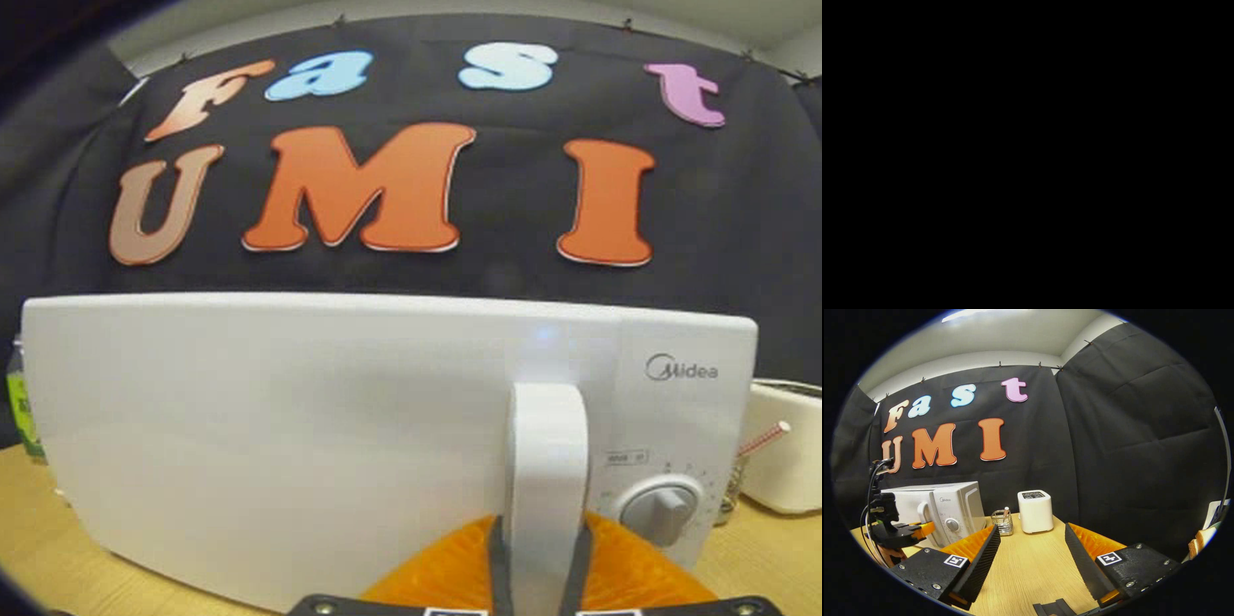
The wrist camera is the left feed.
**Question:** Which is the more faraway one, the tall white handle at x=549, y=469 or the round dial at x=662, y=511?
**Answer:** Comparing the tall white handle at x=549, y=469 with the round dial at x=662, y=511, the object at greater depth is the round dial.

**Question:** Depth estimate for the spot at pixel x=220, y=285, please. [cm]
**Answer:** The distance between the lens and the spot at pixel x=220, y=285 is 77.4 cm.

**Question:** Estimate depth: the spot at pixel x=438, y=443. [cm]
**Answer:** The range from the camera to the spot at pixel x=438, y=443 is 14.1 cm.

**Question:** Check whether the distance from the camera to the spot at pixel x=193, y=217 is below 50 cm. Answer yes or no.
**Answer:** No.

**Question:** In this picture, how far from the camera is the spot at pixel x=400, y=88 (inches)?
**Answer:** Seen from the camera, the spot at pixel x=400, y=88 lies at a depth of 31.1 in.

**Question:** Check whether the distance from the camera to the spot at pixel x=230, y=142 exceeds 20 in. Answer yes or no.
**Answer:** Yes.

